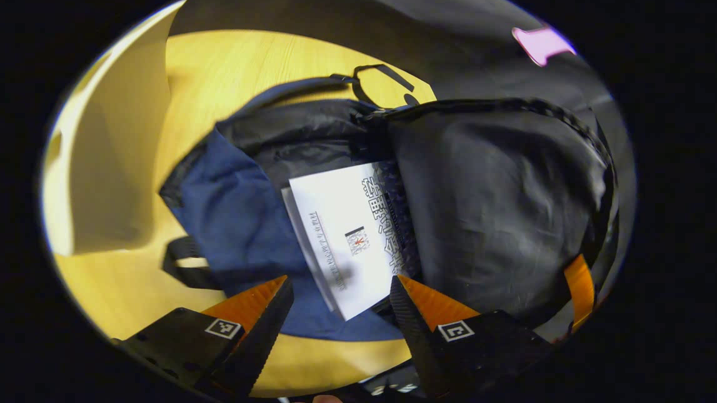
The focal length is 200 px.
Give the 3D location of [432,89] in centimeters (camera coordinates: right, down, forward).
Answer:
(23.0, -37.9, 47.5)

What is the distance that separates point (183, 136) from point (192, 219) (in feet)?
0.379

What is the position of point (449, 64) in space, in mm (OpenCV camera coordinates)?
(242, -394, 351)

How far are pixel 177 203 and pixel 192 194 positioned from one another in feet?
0.072

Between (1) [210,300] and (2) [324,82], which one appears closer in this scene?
(1) [210,300]

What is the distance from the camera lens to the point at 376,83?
1.107 feet

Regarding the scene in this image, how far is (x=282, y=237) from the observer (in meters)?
0.178

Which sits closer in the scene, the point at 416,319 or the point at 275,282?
the point at 416,319

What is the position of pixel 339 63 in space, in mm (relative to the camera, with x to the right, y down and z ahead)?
(-31, -313, 304)

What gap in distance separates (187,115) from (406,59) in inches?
18.84

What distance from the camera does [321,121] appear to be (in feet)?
0.561

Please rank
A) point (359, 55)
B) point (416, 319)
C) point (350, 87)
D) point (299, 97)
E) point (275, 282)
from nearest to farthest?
point (416, 319) < point (275, 282) < point (299, 97) < point (350, 87) < point (359, 55)

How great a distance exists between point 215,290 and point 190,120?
0.715ft

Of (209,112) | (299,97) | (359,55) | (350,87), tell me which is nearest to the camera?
(209,112)

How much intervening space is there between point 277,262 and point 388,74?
454 mm

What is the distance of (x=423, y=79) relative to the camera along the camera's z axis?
448mm

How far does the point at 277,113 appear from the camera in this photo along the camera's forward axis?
6.08 inches

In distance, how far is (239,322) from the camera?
0.217 feet

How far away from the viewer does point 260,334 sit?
6.8 cm

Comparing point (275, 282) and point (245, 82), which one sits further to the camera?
point (245, 82)

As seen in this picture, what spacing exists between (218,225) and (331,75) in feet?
0.937

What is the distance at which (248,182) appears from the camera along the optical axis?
0.161 metres

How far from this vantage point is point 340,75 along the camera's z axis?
0.849 ft
